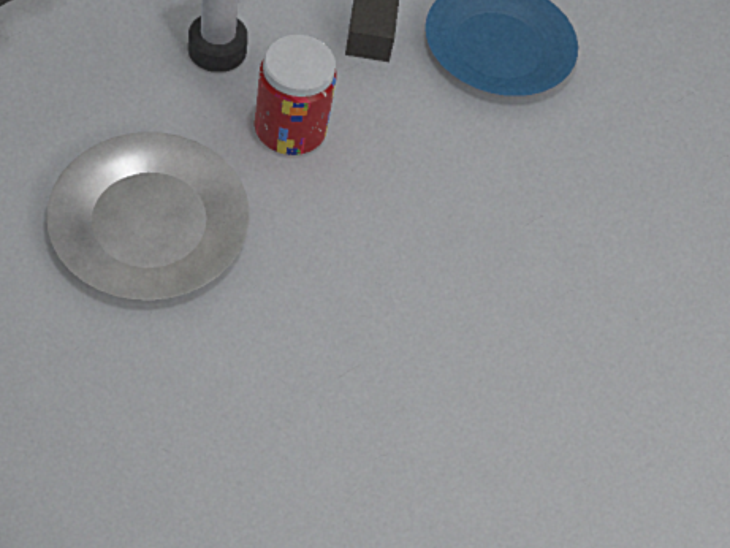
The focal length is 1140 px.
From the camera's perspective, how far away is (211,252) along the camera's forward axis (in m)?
1.15

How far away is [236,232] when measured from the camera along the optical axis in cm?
116.5

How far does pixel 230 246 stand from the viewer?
45.48 inches

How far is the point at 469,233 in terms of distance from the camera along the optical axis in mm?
1222

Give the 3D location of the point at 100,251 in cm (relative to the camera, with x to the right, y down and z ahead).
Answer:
(-26.6, -2.3, 114.1)

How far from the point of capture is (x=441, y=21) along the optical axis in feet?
4.45

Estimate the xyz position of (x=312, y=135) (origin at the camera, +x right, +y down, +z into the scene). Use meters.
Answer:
(-0.056, -0.148, 1.216)

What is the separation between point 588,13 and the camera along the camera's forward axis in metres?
1.42

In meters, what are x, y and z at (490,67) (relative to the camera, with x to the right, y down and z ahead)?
(0.147, -0.243, 1.342)

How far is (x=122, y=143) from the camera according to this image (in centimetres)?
120.1

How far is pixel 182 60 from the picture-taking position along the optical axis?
128.9cm

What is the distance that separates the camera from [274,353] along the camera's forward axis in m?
1.12
